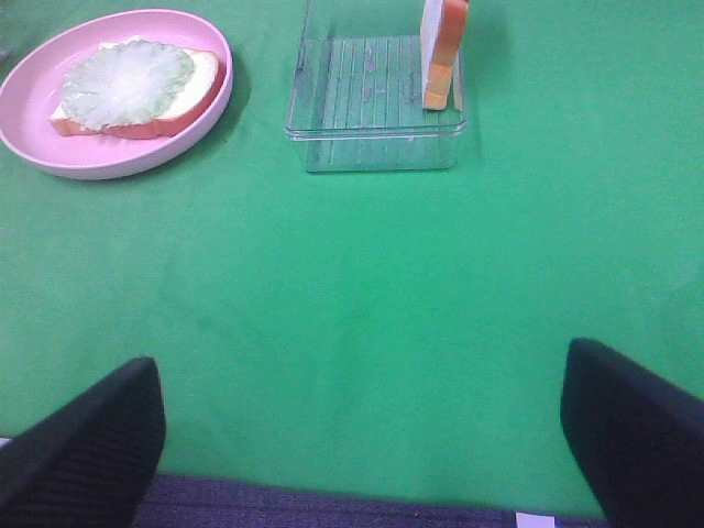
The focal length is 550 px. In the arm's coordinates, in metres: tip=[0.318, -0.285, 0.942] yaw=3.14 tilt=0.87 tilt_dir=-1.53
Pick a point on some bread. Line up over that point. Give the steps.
Bread: pixel (443, 22)
Going straight down, the gripper lands at: (361, 484)
Error right in the image ≈ 0.063 m
Error up in the image ≈ 0.295 m
Image right, in the arm's axes = (cos(yaw), sin(yaw)) = (cos(3.14), sin(3.14)) = (-1.000, 0.002)
Image up, in the arm's axes = (-sin(yaw), cos(yaw)) = (-0.002, -1.000)
Move = error right × image right + error up × image up = 0.063 × (-1.000, 0.002) + 0.295 × (-0.002, -1.000) = (-0.064, -0.295) m
Goal = tip + move = (0.318, -0.285) + (-0.064, -0.295) = (0.254, -0.580) m
Distance to move = √((-0.064)² + (-0.295)²) = 0.302 m
Lined up already (within 0.02 m)? 0.302 ≥ 0.02, so no
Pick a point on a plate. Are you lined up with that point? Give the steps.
Plate: pixel (99, 156)
Going straight down, the gripper lands at: (361, 484)
Error right in the image ≈ -0.213 m
Error up in the image ≈ 0.255 m
Image right, in the arm's axes = (cos(yaw), sin(yaw)) = (cos(3.14), sin(3.14)) = (-1.000, 0.002)
Image up, in the arm's axes = (-sin(yaw), cos(yaw)) = (-0.002, -1.000)
Move = error right × image right + error up × image up = -0.213 × (-1.000, 0.002) + 0.255 × (-0.002, -1.000) = (0.212, -0.255) m
Goal = tip + move = (0.318, -0.285) + (0.212, -0.255) = (0.530, -0.540) m
Distance to move = √(0.212² + (-0.255)²) = 0.332 m
Lined up (within 0.02 m)? 0.332 ≥ 0.02, so no
